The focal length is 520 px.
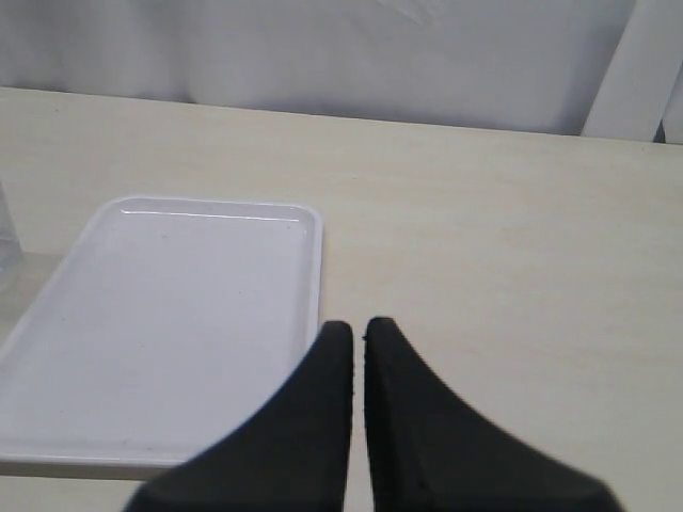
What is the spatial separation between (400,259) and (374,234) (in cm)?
4.3

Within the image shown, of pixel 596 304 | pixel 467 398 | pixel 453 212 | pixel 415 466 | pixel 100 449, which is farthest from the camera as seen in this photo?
pixel 453 212

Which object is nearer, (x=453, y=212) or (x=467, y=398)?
(x=467, y=398)

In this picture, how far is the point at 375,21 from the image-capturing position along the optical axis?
2.191 ft

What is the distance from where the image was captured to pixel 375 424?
0.322ft

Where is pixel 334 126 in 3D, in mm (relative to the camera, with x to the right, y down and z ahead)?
(-7, -145, 700)

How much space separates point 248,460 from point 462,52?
69.1 centimetres

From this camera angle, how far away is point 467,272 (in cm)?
45.9

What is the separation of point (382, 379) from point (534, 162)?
24.43 inches

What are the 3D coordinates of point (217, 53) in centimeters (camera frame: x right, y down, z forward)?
(-16.1, -23.7, 69.3)

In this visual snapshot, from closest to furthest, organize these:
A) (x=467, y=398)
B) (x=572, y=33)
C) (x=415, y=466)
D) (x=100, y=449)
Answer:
(x=415, y=466) < (x=100, y=449) < (x=467, y=398) < (x=572, y=33)

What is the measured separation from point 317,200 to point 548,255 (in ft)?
0.749

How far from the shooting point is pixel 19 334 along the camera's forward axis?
1.190 feet

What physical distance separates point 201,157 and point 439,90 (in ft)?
1.085

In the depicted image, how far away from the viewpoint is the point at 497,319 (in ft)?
1.355

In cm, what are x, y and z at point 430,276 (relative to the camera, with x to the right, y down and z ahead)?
(7.8, 3.6, 45.1)

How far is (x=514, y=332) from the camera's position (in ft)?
1.320

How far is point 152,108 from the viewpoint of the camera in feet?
2.309

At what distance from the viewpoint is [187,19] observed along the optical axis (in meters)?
0.668

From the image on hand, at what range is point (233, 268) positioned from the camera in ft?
1.444

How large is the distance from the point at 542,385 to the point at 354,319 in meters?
0.138

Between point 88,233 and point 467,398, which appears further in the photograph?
point 88,233

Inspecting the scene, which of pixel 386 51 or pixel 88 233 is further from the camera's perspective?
pixel 386 51
